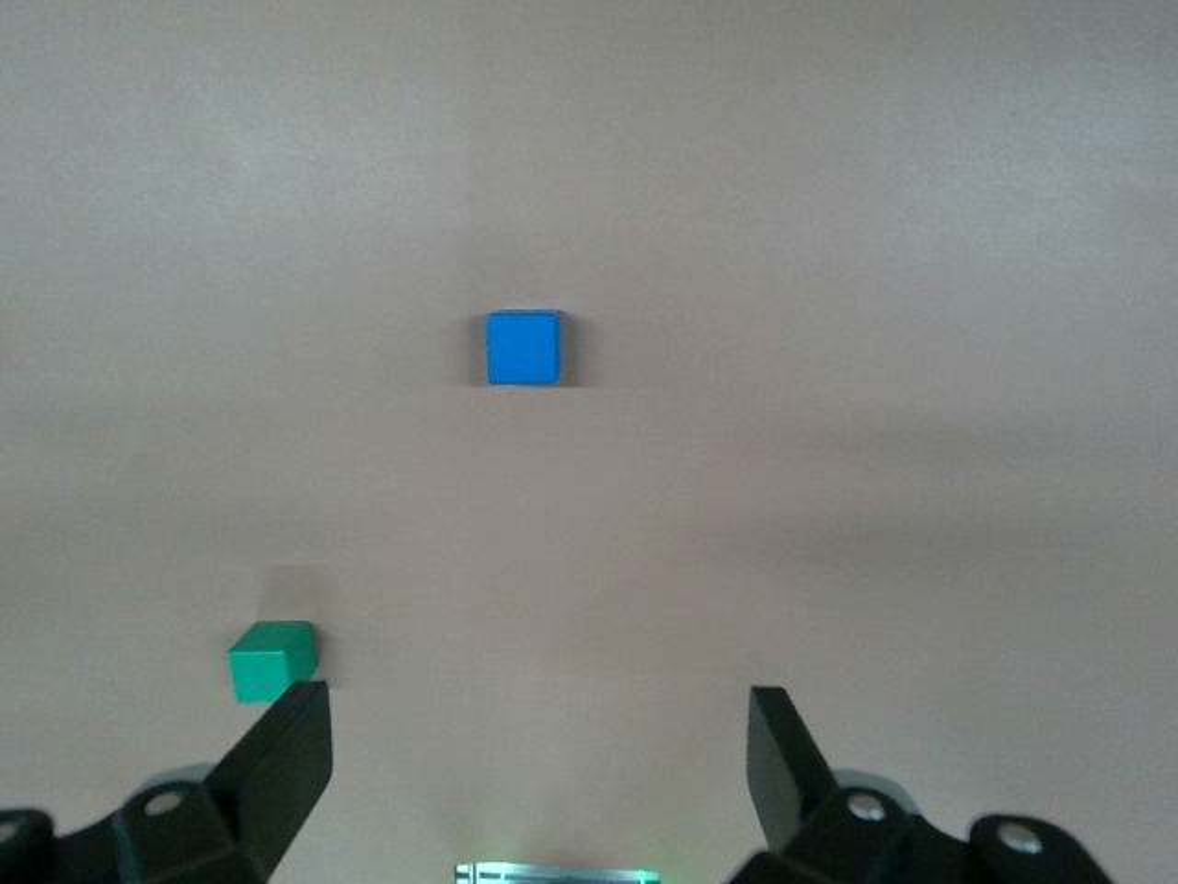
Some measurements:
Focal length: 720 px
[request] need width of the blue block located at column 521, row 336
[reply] 0.05 m
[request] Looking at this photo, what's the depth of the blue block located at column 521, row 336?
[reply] 0.50 m
